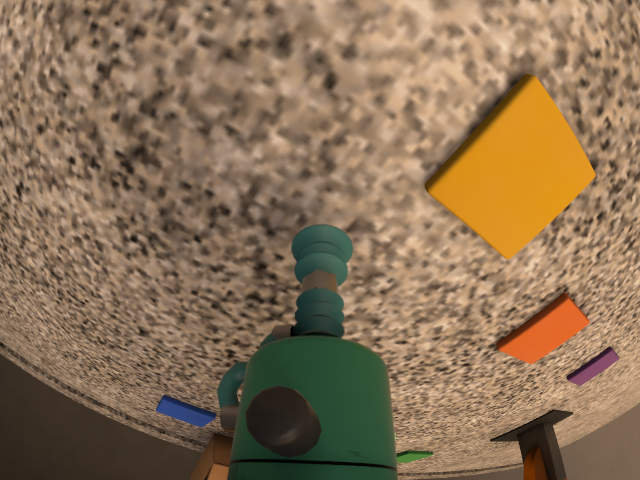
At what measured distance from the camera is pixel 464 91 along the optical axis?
0.338ft

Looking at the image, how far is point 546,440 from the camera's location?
36.5 centimetres

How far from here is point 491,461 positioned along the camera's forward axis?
0.651m

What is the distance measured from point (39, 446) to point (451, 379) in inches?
184.84

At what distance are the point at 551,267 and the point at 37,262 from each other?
1.235ft

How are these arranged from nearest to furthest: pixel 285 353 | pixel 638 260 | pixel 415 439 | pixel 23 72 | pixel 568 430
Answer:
1. pixel 285 353
2. pixel 23 72
3. pixel 638 260
4. pixel 415 439
5. pixel 568 430

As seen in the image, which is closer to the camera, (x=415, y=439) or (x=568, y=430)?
(x=415, y=439)

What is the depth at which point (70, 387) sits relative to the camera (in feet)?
1.205

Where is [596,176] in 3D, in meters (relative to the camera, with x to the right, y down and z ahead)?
(0.151, -0.035, 0.118)

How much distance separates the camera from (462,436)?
1.297ft

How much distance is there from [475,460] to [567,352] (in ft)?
1.966

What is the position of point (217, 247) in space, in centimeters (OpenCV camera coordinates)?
(-5.4, 0.4, 15.7)

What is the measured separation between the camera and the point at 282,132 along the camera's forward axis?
0.387 ft

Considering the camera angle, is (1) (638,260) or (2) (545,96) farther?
(1) (638,260)

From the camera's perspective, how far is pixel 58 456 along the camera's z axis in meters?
2.143

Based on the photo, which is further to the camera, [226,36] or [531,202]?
[531,202]

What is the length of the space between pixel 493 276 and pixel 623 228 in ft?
0.359

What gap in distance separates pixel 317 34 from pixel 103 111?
101mm

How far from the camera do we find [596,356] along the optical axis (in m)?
0.248

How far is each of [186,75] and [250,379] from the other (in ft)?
0.362

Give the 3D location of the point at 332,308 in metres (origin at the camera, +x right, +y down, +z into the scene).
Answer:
(0.004, 0.021, 0.093)

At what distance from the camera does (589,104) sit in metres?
0.096

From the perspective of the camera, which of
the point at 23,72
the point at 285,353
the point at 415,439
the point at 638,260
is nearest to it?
the point at 285,353
